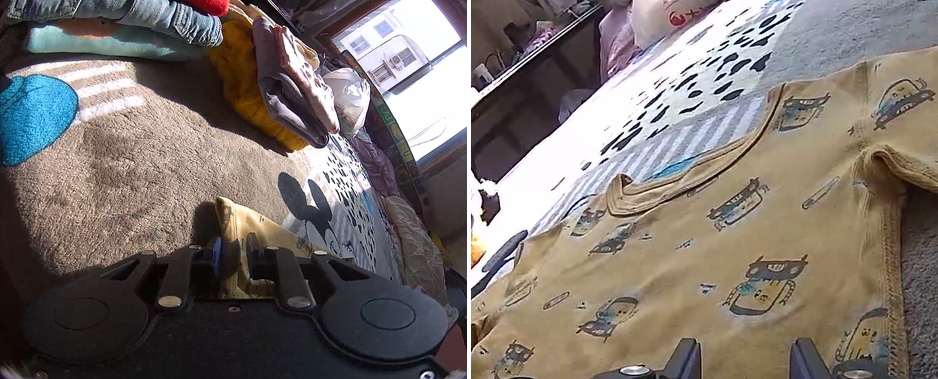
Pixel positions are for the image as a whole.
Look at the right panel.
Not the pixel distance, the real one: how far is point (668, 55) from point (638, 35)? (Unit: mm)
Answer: 407 mm
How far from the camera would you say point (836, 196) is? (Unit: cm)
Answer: 21.2 cm
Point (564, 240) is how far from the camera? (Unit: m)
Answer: 0.388 m
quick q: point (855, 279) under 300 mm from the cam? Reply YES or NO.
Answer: YES
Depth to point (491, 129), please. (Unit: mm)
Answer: 2240 mm
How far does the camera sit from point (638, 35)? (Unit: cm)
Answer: 132.1 cm
